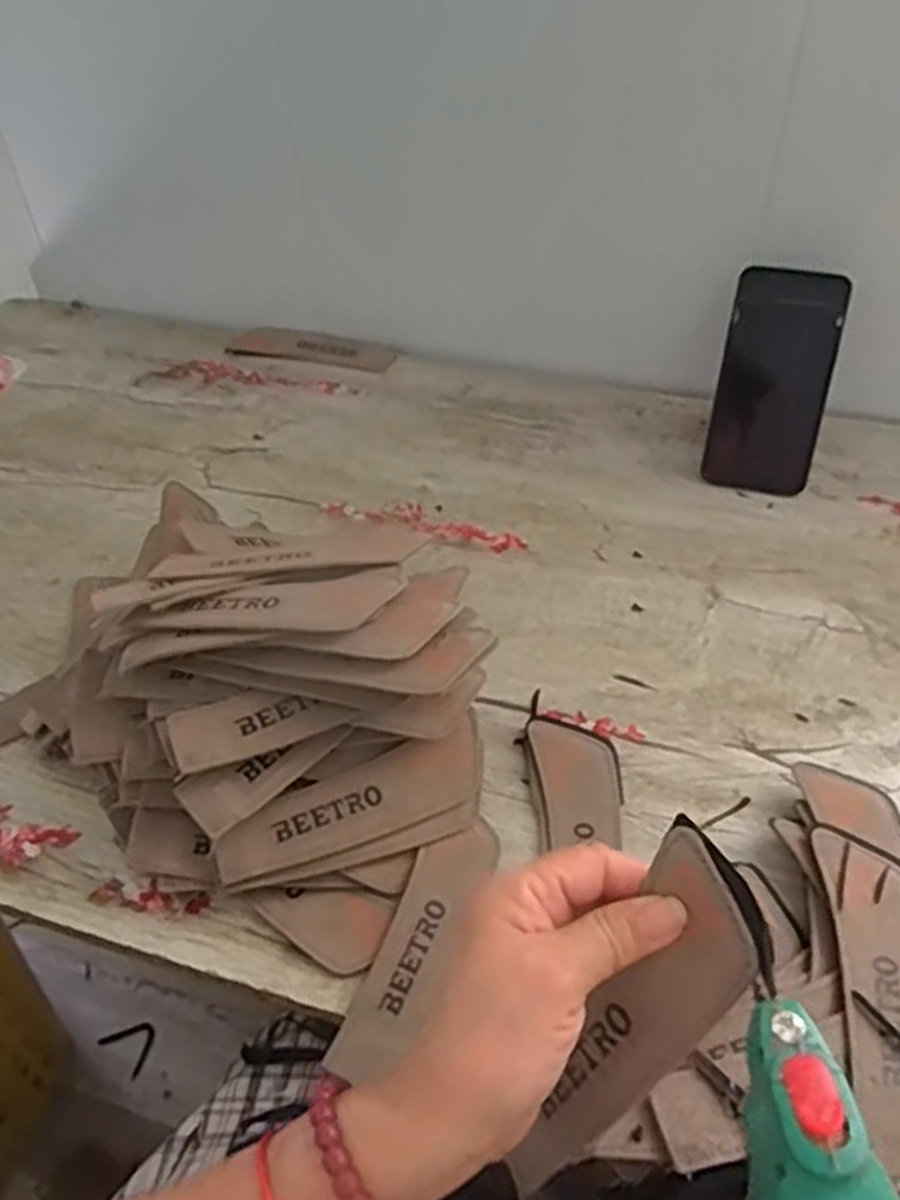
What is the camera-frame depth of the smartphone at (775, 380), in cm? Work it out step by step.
Edges: (799, 269), (751, 491)
Actual size across the view ~ 17.8 cm
Size in the image = sqrt((799 - 751)**2 + (491 - 269)**2) = 227 px
Focal length ~ 920 px
Depth = focal length * actual size / size in the image = 920 * 17.8 / 227 = 72.1 cm
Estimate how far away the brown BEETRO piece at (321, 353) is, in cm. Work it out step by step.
Edges: (233, 338), (395, 359)
Actual size across the view ~ 16.2 cm
Size in the image = sqrt((395 - 233)**2 + (359 - 338)**2) = 163 px
Depth = focal length * actual size / size in the image = 920 * 16.2 / 163 = 91.4 cm
